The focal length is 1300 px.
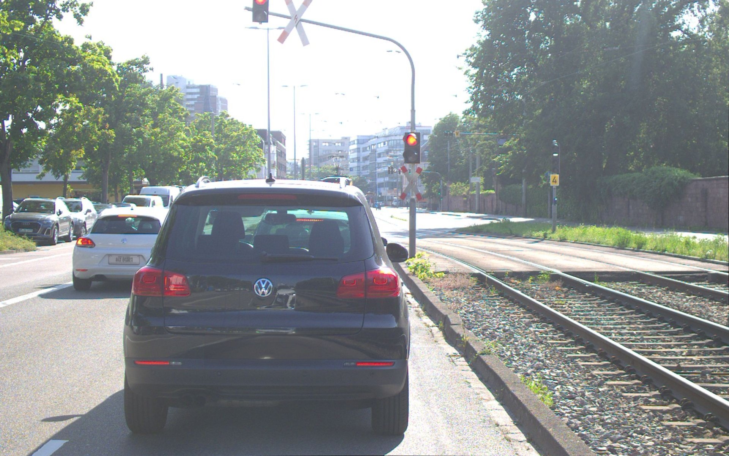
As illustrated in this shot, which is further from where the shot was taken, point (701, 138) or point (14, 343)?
point (701, 138)

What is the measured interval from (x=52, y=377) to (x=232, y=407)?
3.89m

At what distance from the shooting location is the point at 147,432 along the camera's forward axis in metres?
8.14

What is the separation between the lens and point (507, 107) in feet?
250

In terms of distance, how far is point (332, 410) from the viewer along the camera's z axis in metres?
8.23

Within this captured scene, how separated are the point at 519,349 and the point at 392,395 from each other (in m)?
6.10

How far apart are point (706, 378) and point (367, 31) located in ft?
67.0

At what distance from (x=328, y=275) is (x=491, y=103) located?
71.5 m

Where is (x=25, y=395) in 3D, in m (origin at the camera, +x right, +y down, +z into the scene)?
(-2.64, 1.34, 10.21)

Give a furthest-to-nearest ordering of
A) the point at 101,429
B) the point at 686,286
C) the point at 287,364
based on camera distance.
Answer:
the point at 686,286 > the point at 101,429 > the point at 287,364

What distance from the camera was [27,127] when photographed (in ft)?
167

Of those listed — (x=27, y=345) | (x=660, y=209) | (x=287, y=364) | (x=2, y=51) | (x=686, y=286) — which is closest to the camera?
(x=287, y=364)

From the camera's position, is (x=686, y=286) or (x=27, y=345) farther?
(x=686, y=286)

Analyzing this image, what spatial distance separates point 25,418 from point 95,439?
116cm

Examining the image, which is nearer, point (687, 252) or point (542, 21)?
point (687, 252)

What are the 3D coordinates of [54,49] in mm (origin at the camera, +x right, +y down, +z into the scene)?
(-12074, -6792, 51149)

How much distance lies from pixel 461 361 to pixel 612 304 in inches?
289

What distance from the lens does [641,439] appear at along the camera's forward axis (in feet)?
28.2

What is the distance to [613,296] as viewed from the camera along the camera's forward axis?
20.4 m

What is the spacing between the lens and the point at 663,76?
227ft

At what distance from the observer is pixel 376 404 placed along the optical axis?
25.8 feet

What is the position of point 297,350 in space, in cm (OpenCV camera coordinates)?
(-38, 74, 762)

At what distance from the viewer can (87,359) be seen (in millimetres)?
12368
